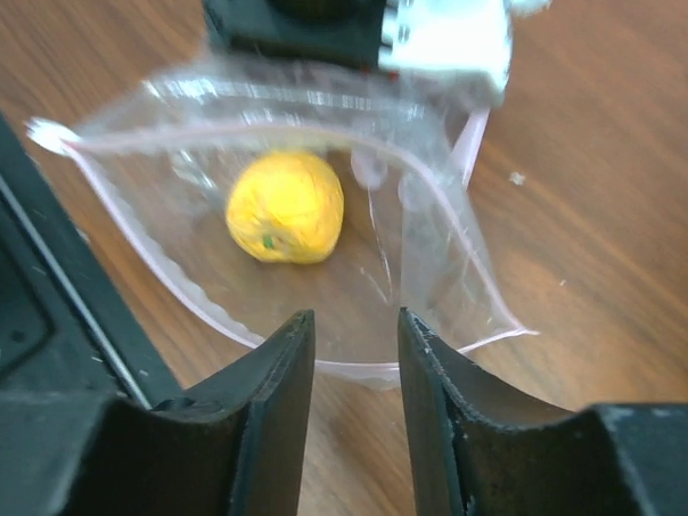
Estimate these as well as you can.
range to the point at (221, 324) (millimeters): 257
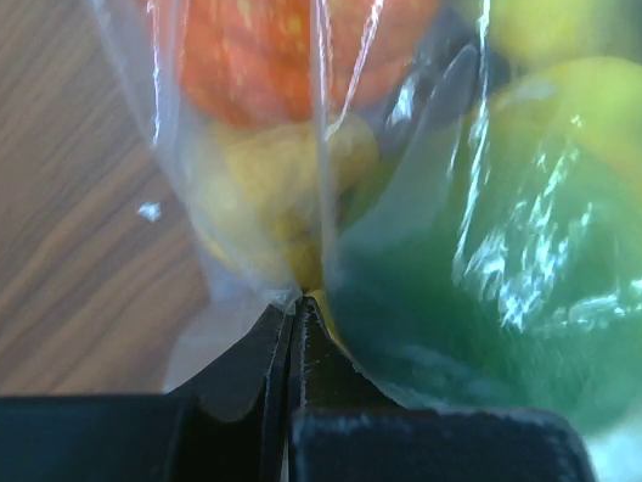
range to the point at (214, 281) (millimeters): 199
